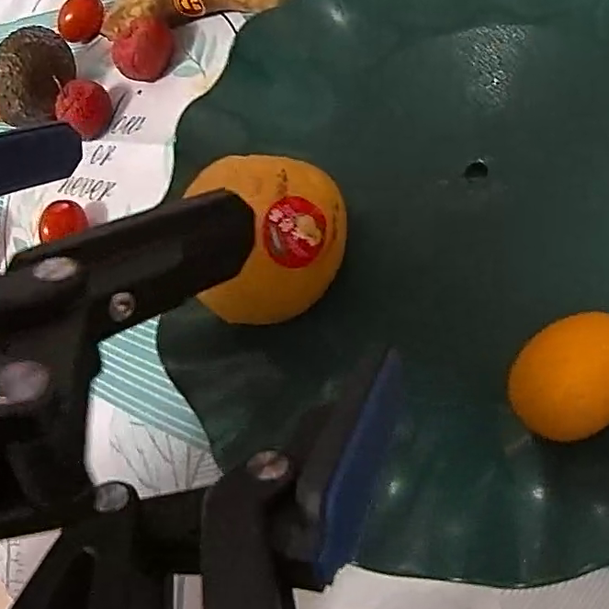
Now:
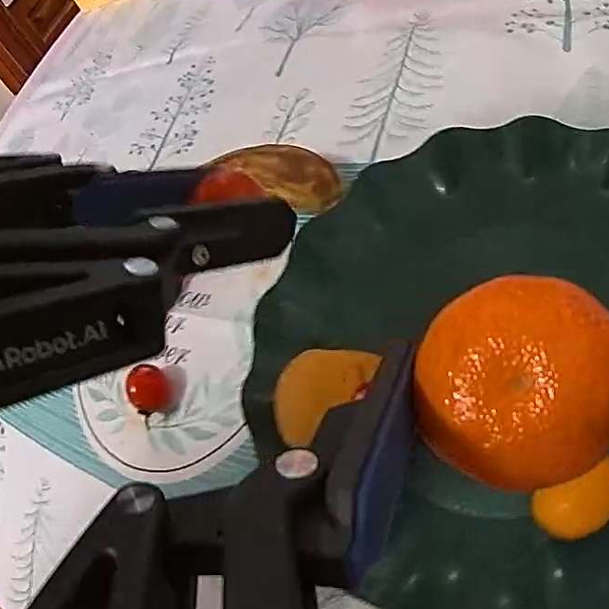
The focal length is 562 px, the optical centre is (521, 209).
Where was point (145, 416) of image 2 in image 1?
hidden
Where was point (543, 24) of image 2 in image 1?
out of view
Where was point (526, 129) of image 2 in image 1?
out of view
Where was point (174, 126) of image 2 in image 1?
out of view
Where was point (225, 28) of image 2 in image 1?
out of view
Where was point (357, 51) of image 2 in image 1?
out of view
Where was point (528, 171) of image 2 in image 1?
out of view
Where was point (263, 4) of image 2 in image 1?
out of view
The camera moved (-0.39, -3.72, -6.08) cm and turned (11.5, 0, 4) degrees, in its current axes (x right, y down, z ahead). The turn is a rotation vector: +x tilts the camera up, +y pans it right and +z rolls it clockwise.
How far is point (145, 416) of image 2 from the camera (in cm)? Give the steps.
Same point in image 1: hidden, so can't triangulate
Estimated depth ≈ 26.0 cm
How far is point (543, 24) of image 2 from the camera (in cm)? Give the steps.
Same point in image 1: out of view, so can't triangulate
Estimated depth ≈ 37.7 cm
